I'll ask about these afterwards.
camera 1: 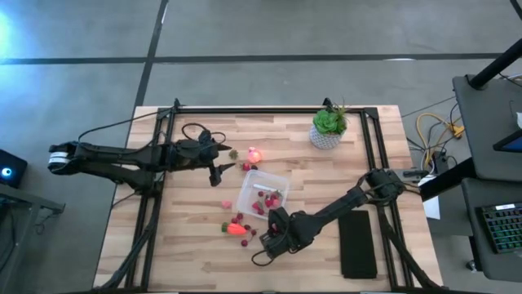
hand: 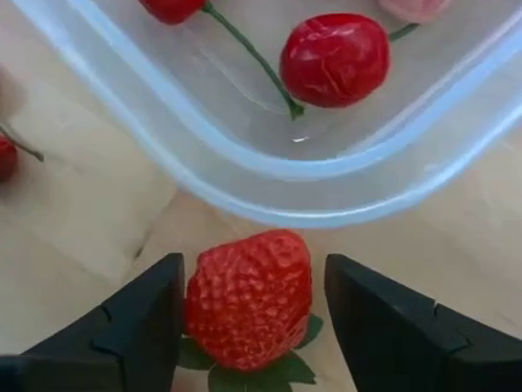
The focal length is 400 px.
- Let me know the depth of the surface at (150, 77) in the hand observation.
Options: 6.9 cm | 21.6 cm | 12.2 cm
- 12.2 cm
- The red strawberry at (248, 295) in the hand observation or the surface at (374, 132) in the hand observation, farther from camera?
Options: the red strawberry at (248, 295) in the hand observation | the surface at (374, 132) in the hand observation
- the surface at (374, 132) in the hand observation
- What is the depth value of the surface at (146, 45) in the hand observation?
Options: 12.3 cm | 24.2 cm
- 12.3 cm
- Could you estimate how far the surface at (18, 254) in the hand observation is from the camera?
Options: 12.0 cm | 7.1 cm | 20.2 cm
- 12.0 cm
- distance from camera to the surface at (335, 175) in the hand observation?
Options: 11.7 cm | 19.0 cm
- 11.7 cm
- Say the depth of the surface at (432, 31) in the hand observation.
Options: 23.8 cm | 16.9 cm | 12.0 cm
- 12.0 cm
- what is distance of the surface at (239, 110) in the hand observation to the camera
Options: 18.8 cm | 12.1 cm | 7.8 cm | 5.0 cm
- 12.1 cm
